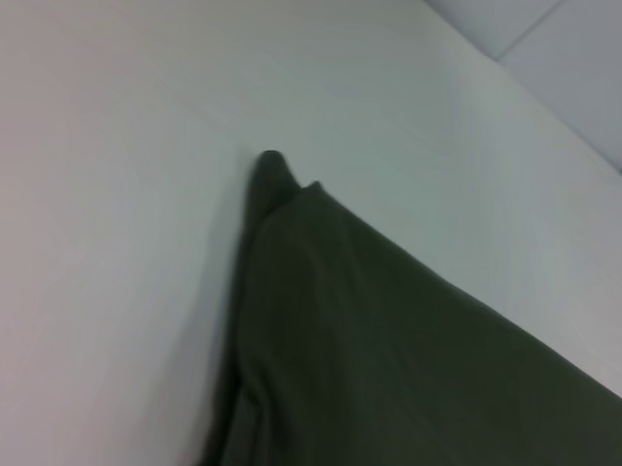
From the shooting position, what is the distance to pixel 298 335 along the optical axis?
0.968 ft

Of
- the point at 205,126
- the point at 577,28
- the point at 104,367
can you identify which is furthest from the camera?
the point at 577,28

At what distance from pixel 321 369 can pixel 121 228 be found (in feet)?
0.366

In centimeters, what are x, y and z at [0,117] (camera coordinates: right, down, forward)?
(-12.8, -4.8, 25.6)

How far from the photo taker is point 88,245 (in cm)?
24.9

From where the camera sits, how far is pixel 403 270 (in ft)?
1.338

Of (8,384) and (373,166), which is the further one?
(373,166)

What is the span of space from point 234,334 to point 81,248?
7.5 cm

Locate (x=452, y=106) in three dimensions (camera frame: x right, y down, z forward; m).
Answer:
(0.158, -0.142, 0.702)

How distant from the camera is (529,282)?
1.807 feet

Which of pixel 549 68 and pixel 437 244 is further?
pixel 549 68

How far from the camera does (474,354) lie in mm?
406

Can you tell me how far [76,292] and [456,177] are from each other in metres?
0.421

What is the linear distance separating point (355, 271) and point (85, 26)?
0.199 metres

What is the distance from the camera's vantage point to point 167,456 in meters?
0.220

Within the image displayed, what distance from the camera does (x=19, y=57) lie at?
284mm

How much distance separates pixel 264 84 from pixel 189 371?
0.792 ft

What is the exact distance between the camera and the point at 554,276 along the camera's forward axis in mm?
601

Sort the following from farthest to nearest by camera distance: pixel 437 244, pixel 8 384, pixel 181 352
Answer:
pixel 437 244 > pixel 181 352 > pixel 8 384

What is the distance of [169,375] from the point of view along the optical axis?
0.240 meters

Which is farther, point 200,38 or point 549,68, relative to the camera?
point 549,68

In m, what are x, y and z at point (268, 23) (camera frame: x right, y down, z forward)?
(-0.034, -0.165, 0.492)

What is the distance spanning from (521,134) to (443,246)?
43.3 cm
